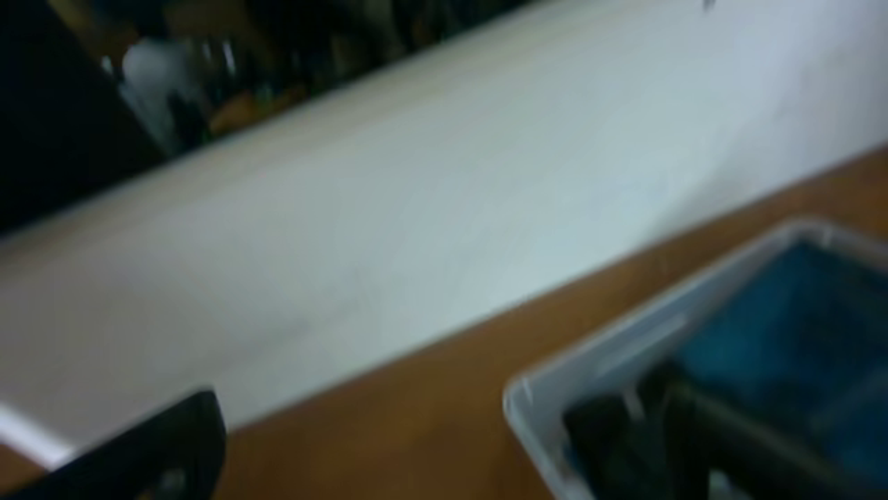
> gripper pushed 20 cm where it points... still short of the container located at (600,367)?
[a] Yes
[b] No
a
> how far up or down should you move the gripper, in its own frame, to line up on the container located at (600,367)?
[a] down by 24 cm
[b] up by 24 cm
a
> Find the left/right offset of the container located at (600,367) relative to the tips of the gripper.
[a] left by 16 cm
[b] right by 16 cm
b
